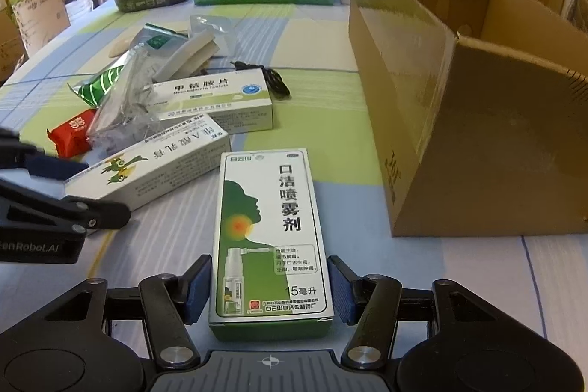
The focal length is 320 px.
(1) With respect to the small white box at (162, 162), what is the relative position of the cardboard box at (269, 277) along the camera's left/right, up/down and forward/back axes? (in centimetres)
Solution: Right by 7.1 cm, down by 5.3 cm, back by 7.8 cm.
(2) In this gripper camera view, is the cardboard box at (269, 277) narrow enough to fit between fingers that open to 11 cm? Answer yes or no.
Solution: Yes.
